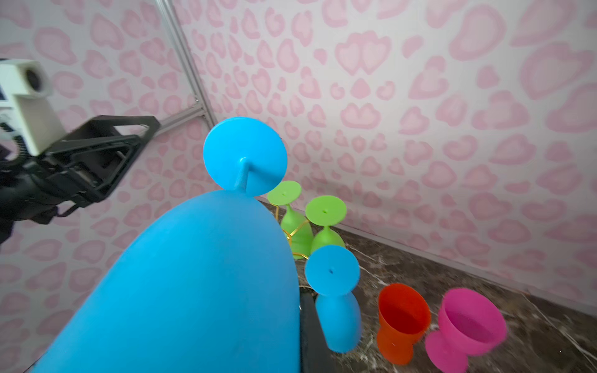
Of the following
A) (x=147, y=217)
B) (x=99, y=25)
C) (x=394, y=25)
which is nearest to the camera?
(x=394, y=25)

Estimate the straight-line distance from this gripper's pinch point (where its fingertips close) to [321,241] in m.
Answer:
0.337

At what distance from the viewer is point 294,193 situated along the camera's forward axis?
1.437 feet

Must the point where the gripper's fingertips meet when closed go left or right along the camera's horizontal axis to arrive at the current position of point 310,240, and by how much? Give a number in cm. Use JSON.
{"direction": "right", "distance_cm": 3.4}

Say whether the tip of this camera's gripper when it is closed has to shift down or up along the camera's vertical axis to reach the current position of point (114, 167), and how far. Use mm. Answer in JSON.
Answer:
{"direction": "up", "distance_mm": 75}

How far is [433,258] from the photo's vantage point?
60.6 centimetres

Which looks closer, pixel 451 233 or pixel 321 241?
pixel 321 241

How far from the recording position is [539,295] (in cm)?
49.9

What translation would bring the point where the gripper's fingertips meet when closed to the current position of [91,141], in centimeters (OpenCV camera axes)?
(-21.7, -9.7, 12.8)

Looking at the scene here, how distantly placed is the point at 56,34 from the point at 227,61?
0.389 m

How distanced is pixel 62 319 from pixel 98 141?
0.731 m

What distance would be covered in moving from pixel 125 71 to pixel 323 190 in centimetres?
69.2

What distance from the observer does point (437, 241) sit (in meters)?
0.600

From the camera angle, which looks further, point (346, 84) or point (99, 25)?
point (99, 25)

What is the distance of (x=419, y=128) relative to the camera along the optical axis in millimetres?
469

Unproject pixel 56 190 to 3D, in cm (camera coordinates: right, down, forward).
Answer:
(-26.7, 0.2, 23.2)

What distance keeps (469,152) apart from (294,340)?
53.7cm

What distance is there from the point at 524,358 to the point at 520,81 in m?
0.496

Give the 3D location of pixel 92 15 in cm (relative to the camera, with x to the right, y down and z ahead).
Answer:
(-52.5, -41.7, 53.7)

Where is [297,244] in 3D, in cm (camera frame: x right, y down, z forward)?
(0.2, 12.4, 48.9)

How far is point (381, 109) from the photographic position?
0.493 metres

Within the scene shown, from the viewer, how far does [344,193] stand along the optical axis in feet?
2.274

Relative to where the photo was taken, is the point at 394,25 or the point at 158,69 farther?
the point at 158,69

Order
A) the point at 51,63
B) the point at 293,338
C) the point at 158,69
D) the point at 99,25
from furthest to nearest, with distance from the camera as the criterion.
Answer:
the point at 158,69 → the point at 99,25 → the point at 51,63 → the point at 293,338

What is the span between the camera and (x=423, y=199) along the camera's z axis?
55.2 cm

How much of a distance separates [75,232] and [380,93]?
89.3 cm

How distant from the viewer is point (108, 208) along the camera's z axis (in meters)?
0.646
